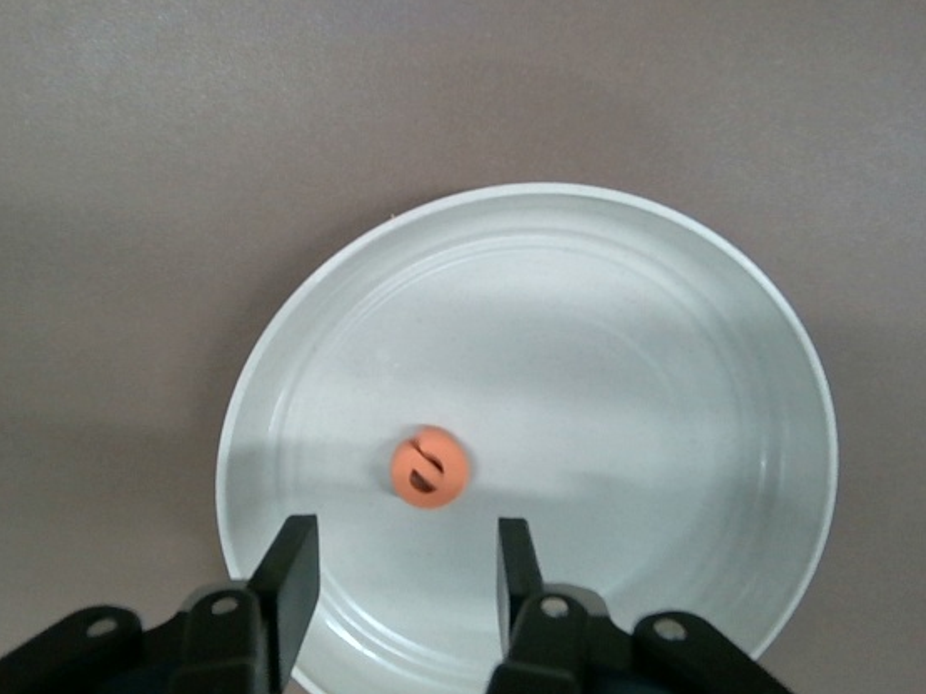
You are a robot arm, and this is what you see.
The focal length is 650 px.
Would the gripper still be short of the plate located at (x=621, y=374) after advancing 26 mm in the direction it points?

Yes

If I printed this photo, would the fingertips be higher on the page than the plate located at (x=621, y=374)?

No

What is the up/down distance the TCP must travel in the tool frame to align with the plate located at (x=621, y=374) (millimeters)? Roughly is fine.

35 mm up

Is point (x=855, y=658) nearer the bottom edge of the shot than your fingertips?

Yes

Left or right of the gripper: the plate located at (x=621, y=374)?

Right

